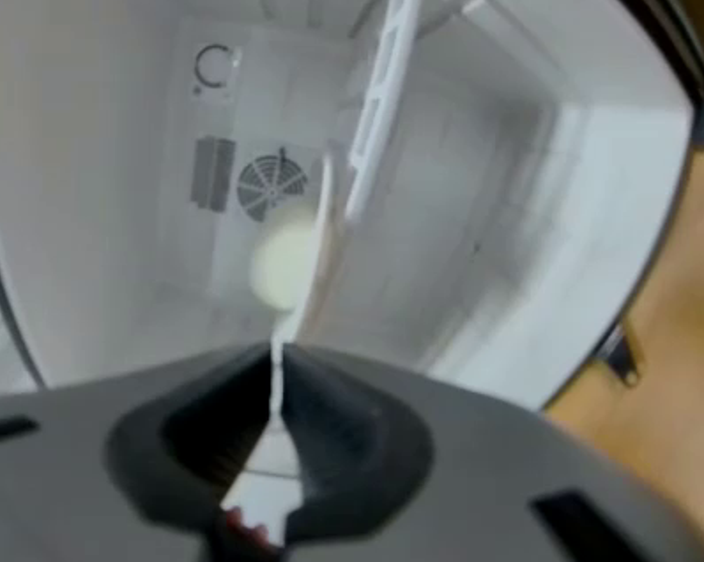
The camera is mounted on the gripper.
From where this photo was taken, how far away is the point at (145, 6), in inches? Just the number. 3.4
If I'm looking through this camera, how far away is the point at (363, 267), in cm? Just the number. 34.0
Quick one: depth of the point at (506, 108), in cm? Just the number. 25.5
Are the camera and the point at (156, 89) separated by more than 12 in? no
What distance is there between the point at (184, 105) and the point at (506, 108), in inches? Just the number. 13.9
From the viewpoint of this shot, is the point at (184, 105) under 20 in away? yes
